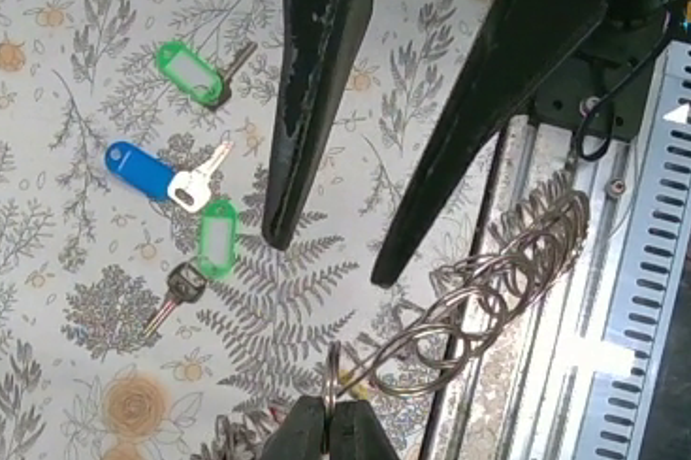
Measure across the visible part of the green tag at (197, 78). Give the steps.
Real size ~ 5.2 cm
Edges: (159, 47), (220, 97)
Apparent size = sqrt((220 - 159)**2 + (97 - 47)**2) = 79 px
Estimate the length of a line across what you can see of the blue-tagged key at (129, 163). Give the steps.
Real size ~ 4.5 cm
Edges: (107, 148), (169, 189)
Apparent size = sqrt((169 - 107)**2 + (189 - 148)**2) = 74 px
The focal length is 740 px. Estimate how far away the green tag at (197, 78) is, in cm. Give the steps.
Distance from the camera = focal length * real size / apparent size = 740 * 5.2 / 79 = 48.7 cm
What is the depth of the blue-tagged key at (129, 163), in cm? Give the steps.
Distance from the camera = focal length * real size / apparent size = 740 * 4.5 / 74 = 45.0 cm
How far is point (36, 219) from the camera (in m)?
0.462
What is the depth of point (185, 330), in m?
0.461
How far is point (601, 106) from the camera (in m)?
0.459
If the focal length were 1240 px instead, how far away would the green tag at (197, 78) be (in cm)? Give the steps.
Distance from the camera = focal length * real size / apparent size = 1240 * 5.2 / 79 = 81.6 cm
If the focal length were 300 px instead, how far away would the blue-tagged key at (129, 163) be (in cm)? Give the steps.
Distance from the camera = focal length * real size / apparent size = 300 * 4.5 / 74 = 18.2 cm
